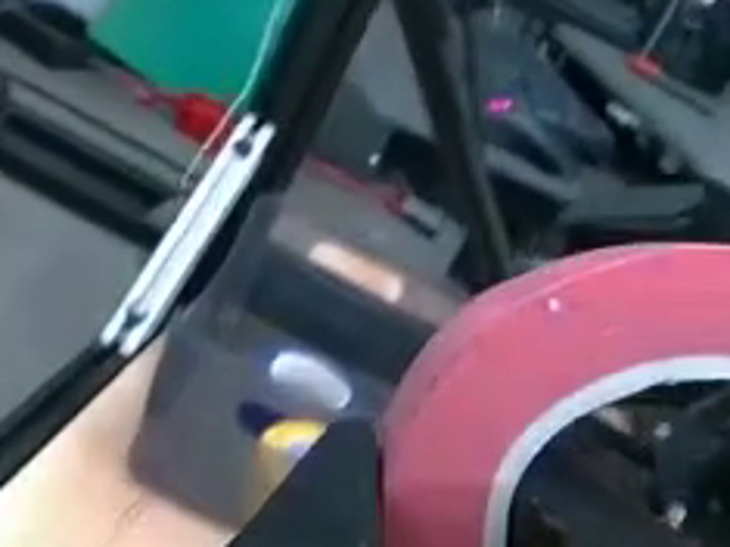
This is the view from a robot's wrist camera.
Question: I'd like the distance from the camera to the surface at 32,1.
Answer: About 131.3in.

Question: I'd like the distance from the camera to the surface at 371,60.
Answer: About 24.5in.

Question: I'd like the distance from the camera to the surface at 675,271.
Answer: About 3.4in.

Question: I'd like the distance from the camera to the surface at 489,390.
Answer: About 3.5in.

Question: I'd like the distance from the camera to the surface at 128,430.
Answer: About 18.2in.

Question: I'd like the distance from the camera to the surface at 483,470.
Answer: About 3.5in.

